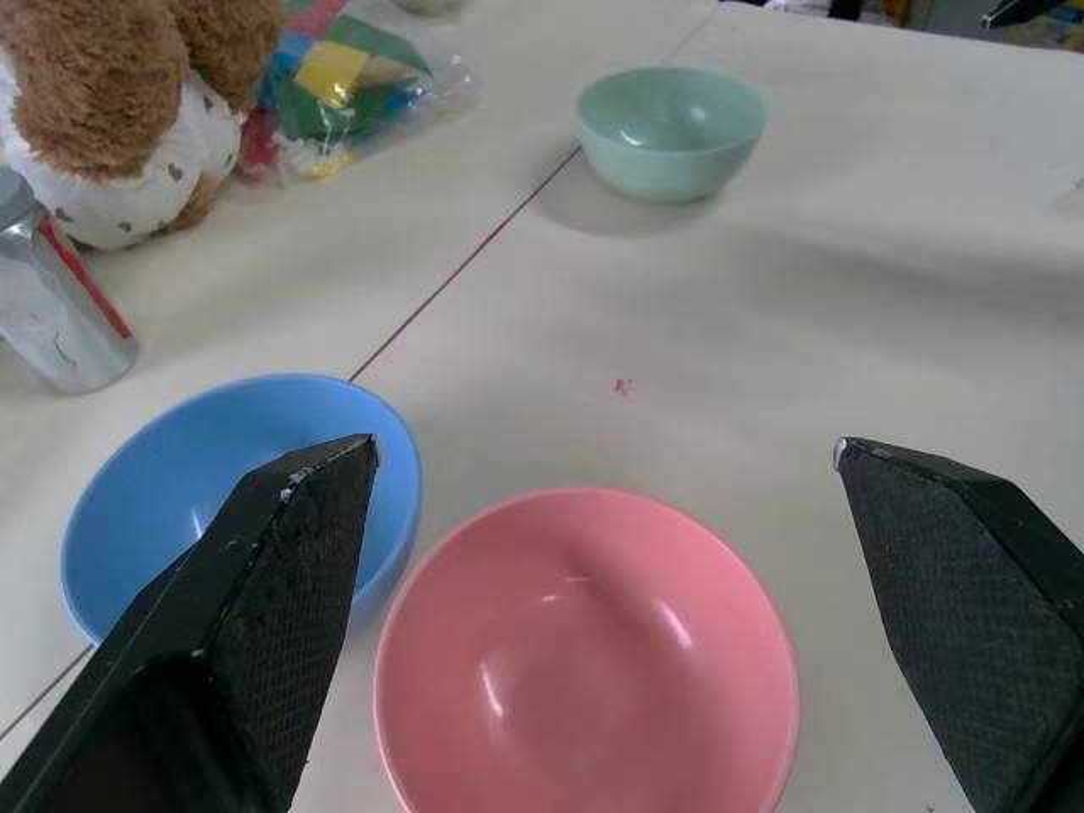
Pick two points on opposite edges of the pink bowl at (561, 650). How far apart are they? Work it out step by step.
Physical span ≈ 12.5 cm
Opposite edges: (380, 650), (791, 650)
Span in the image = 791 - 380 = 411 px
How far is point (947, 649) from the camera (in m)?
0.075
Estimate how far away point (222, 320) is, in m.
0.369
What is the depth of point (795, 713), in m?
0.187
